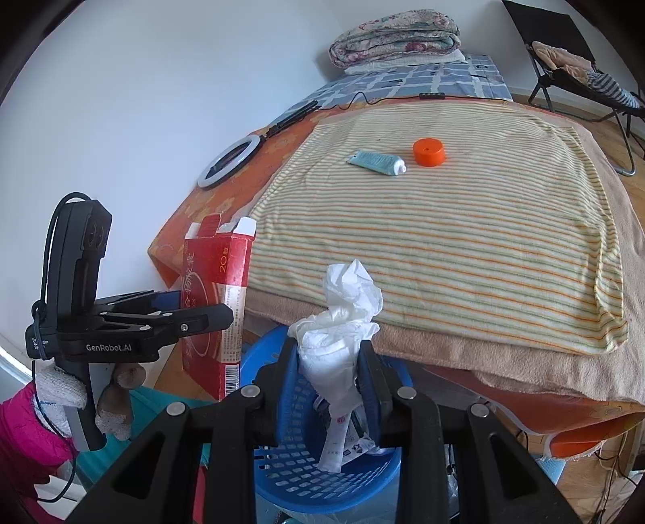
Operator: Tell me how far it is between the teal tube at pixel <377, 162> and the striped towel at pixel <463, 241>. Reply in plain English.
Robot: The straight-line distance between the teal tube at pixel <377, 162> and the striped towel at pixel <463, 241> is 0.191 metres.
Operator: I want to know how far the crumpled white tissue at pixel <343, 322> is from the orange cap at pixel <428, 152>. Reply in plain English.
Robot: The vector from the crumpled white tissue at pixel <343, 322> to the orange cap at pixel <428, 152> has a length of 0.282 metres.
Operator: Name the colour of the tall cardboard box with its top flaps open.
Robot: Red and white
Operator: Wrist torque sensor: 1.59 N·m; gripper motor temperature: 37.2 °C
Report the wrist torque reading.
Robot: 1.59 N·m
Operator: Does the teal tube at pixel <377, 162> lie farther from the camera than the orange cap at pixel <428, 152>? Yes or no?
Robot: yes
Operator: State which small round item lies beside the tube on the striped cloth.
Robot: An orange cap
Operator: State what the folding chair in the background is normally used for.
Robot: Sitting on
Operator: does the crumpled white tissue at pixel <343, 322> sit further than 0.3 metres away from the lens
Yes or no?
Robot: no
